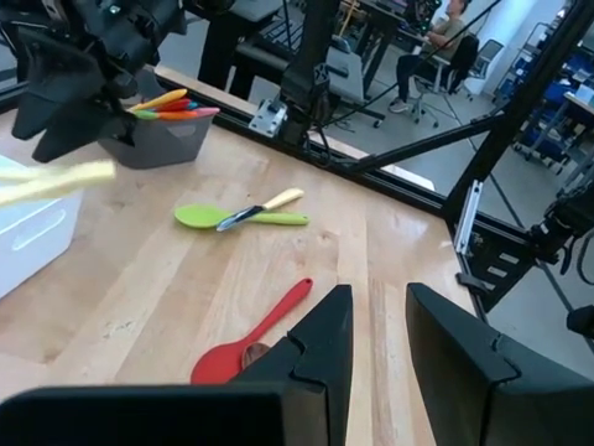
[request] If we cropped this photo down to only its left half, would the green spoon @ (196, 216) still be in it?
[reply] yes
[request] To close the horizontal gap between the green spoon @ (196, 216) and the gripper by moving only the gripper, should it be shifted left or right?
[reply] left
